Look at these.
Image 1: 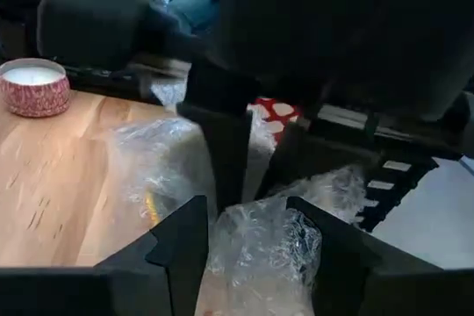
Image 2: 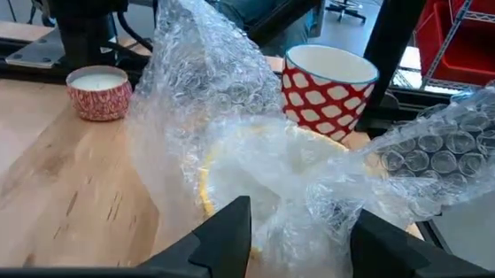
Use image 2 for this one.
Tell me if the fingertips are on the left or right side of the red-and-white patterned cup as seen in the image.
left
